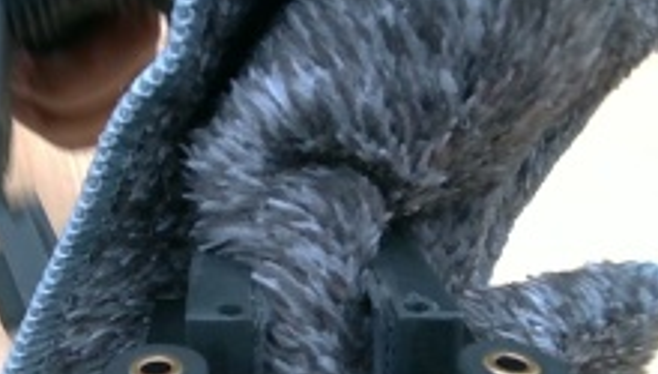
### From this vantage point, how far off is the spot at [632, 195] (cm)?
38.3 centimeters.

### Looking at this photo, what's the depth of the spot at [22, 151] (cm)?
33.4 centimeters.

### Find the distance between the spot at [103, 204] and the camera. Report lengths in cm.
8.5 centimeters.

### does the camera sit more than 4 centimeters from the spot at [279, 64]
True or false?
True.

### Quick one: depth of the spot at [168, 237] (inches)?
3.7 inches.

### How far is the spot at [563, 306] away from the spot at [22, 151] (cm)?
30.8 centimeters.

